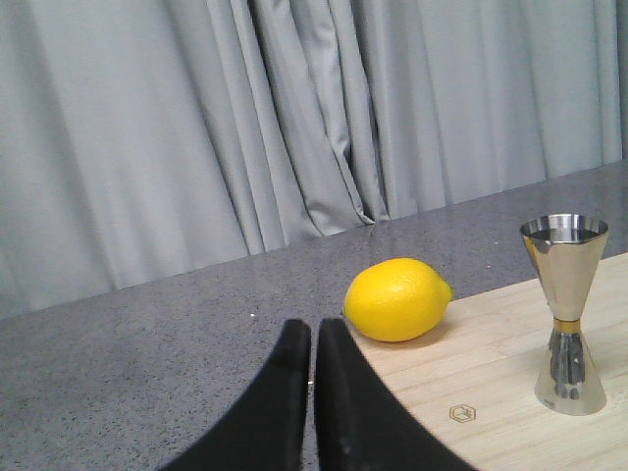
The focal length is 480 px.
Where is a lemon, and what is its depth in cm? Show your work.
Position in the image: (399, 296)
Edges: (363, 333), (429, 267)
Apparent size = sqrt((429 - 363)^2 + (333 - 267)^2) = 93 px
Physical size ≈ 7.6 cm
Depth = focal length * physical size / apparent size = 480 * 7.6 / 93 = 39.2 cm
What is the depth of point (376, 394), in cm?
8.1
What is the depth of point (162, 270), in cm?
71.7
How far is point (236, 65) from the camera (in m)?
0.654
